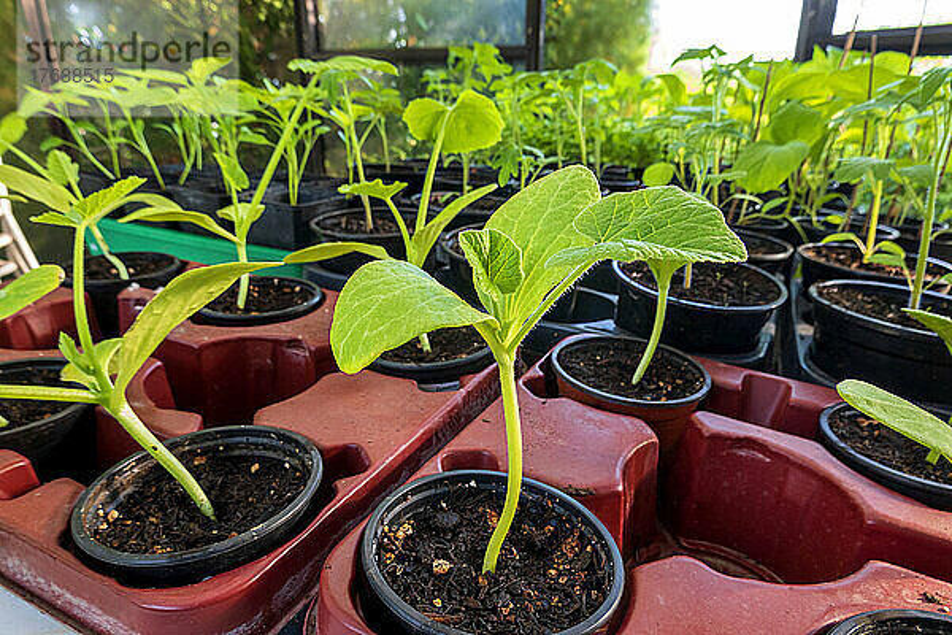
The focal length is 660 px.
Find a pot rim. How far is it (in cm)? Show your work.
Pixel: (200, 551)
Opposite edges: (73, 542), (321, 462)
Span in pixels = √((321 - 73)² + (542 - 462)²) = 261 px
Actual span ≈ 9.2 cm
Distance = focal length × actual span / span in pixels = 660 × 9.2 / 261 = 23.3 cm
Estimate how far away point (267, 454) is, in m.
0.292
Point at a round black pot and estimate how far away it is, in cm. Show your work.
Pixel: (210, 553)
Opposite edges: (76, 546), (321, 464)
Span in pixels = √((321 - 76)² + (546 - 464)²) = 258 px
Actual span ≈ 9.6 cm
Distance = focal length × actual span / span in pixels = 660 × 9.6 / 258 = 24.6 cm
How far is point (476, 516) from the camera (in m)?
0.252
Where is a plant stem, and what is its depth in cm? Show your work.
Pixel: (513, 461)
Opposite edges: (494, 572), (513, 356)
Span in pixels = √((513 - 494)² + (572 - 356)²) = 217 px
Actual span ≈ 7.0 cm
Distance = focal length × actual span / span in pixels = 660 × 7.0 / 217 = 21.3 cm
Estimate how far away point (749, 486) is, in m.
0.316
